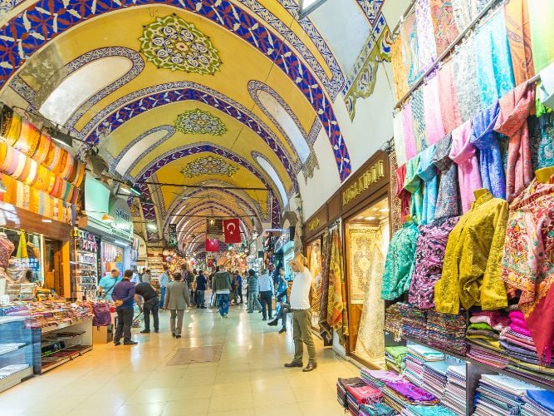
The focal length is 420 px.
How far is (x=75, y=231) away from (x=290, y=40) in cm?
615

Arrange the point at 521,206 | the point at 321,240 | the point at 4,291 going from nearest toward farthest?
1. the point at 521,206
2. the point at 4,291
3. the point at 321,240

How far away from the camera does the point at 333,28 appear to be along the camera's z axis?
468 centimetres

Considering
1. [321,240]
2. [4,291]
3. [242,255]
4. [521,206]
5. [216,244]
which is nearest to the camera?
[521,206]

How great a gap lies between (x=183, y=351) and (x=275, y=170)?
19.8 feet

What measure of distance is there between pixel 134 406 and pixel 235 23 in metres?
4.98

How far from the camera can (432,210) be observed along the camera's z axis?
2661mm

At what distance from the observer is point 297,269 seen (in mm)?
5362

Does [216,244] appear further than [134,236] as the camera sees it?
Yes

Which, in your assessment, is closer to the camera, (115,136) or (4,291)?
(4,291)

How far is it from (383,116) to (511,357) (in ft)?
9.75

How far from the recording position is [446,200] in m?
2.44

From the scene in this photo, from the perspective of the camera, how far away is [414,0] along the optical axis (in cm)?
289

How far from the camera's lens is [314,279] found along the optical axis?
8093mm

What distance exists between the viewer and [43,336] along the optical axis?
6809 mm

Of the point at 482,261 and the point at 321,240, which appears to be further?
the point at 321,240

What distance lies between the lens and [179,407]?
4011mm

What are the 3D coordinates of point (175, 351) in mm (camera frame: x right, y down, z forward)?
(-1636, 2340, 7000)

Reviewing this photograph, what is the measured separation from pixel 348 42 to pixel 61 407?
4750 millimetres

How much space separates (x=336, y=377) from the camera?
16.0ft

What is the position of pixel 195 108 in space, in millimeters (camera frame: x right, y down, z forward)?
(-1958, -2422, 10416)

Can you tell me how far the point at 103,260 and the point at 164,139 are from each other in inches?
141

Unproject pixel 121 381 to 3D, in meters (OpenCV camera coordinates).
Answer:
(-1.84, 2.06, 5.16)
